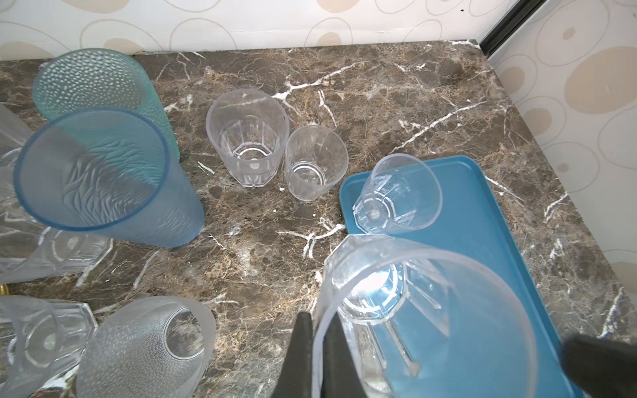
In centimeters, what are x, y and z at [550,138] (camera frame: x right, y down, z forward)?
(52.6, -12.3, 49.9)

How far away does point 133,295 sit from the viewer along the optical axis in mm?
242

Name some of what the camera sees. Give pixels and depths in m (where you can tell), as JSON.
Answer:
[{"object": "teal glass", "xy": [92, 83]}, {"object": "smaller tumbler", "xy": [316, 161], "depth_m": 0.334}, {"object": "blue glass", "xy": [103, 172]}, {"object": "clear tumbler", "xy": [248, 138]}, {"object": "frosted glass", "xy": [147, 344]}]

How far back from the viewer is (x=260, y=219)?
11.63 inches

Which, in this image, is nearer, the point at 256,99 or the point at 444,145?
the point at 256,99

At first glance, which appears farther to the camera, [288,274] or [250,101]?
[288,274]

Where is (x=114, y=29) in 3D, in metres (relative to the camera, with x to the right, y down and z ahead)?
(-0.279, -0.219, 0.310)

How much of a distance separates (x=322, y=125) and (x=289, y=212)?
0.488 feet

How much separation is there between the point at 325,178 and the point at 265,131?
0.104 metres

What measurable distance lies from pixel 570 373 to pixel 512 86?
2.132ft

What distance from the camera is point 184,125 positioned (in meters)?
0.313

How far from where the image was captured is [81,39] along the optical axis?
30.7 cm

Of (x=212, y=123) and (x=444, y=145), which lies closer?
(x=212, y=123)

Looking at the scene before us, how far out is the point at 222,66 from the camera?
35.6 cm

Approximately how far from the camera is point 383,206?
328 millimetres

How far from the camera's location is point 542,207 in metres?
0.412

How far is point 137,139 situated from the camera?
0.183 meters

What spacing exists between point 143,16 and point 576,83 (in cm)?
77.5
